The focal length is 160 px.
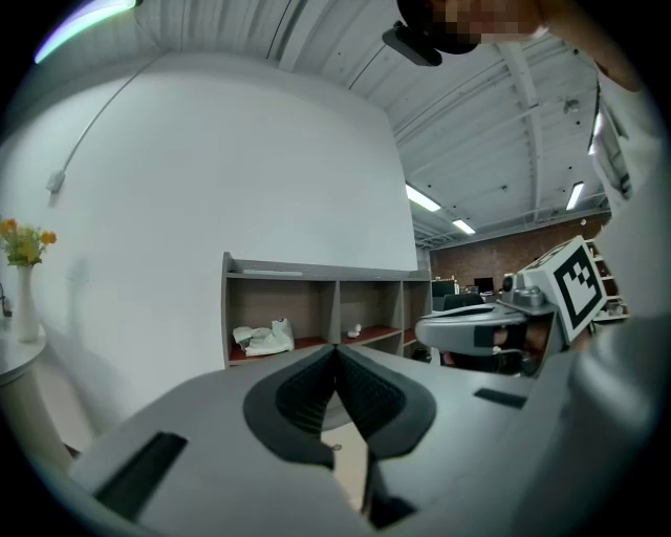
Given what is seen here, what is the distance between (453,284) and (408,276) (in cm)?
216.3

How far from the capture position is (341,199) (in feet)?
2.29

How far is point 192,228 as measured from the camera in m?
0.40

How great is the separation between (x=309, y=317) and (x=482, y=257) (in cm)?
558.0

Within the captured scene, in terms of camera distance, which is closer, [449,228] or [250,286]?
[250,286]

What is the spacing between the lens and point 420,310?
78.4 cm

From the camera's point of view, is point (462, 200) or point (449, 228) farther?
point (449, 228)

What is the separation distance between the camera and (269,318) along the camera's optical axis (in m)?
0.49

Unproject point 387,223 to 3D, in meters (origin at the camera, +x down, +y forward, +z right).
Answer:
(-0.246, 0.840, 0.284)

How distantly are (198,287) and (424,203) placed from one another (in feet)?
8.75

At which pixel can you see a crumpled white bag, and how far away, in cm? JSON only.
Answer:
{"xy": [265, 337], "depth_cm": 38.0}

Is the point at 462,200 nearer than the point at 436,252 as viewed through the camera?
Yes

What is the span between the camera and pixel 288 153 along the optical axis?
0.59 metres

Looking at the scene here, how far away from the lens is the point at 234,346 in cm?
38.9

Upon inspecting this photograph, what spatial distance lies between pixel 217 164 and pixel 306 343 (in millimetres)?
723

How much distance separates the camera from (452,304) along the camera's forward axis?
1103 mm

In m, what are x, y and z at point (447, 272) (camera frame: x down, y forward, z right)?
(0.139, 4.675, 3.712)

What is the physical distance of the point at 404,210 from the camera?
94.9cm
